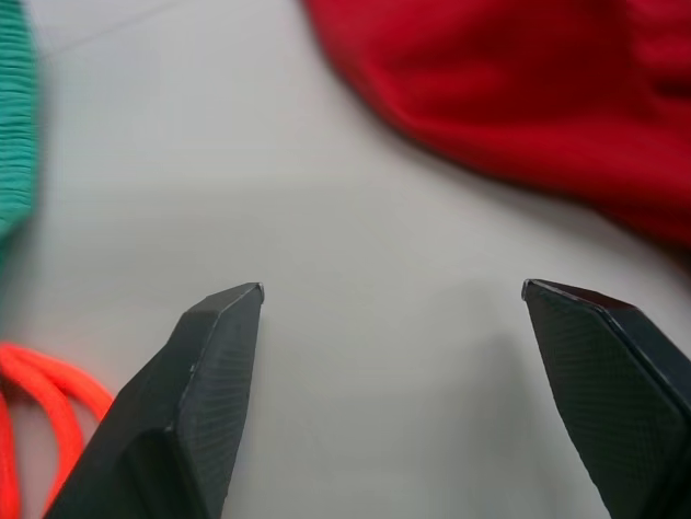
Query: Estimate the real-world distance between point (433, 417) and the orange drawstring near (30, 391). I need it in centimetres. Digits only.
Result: 9.0
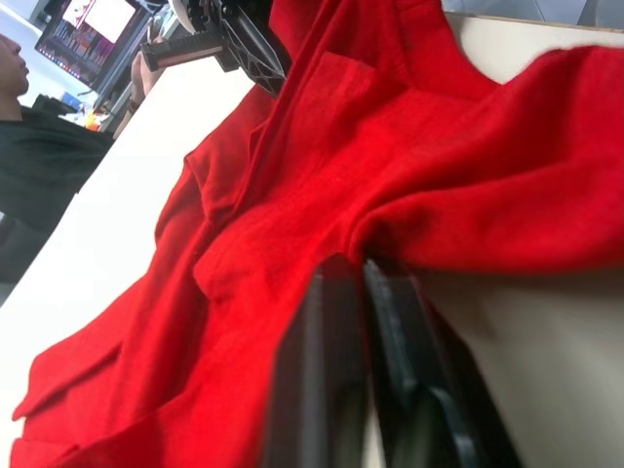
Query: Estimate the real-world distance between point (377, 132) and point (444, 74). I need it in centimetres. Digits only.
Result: 3.3
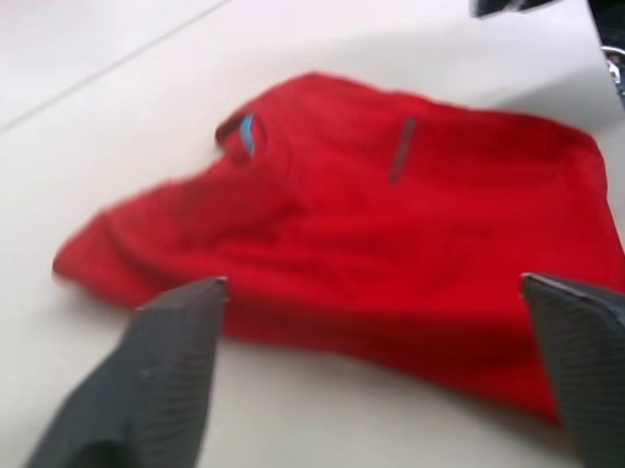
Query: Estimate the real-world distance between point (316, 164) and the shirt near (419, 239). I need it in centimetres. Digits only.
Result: 7.8
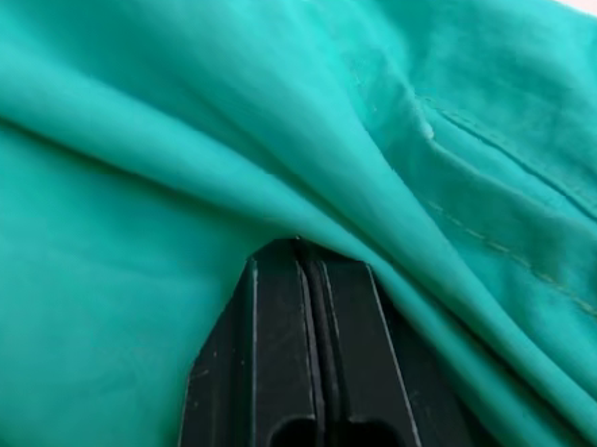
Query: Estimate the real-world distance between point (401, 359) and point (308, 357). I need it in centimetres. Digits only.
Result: 1.2
